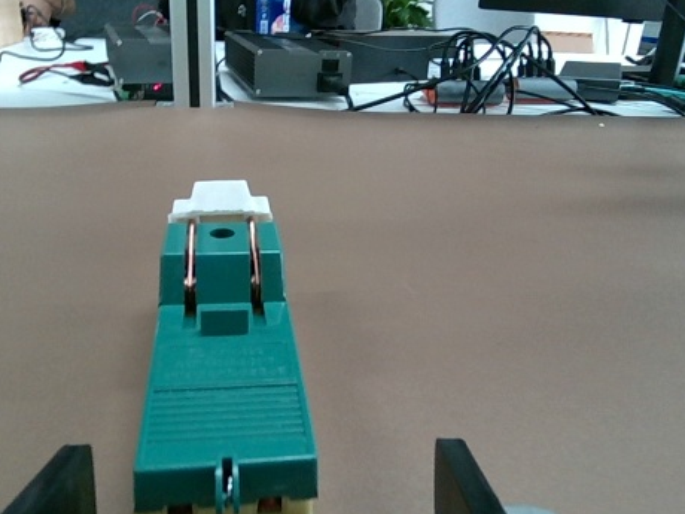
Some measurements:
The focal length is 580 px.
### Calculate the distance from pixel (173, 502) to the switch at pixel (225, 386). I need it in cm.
3.1 cm

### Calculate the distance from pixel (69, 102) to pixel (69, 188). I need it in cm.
27.9 cm

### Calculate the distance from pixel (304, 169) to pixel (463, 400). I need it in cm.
25.5 cm

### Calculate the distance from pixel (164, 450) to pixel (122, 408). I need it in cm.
6.0 cm

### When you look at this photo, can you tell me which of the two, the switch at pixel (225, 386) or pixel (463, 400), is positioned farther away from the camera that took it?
pixel (463, 400)

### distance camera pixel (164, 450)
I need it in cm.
12.9 cm

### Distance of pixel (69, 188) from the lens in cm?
35.3 cm

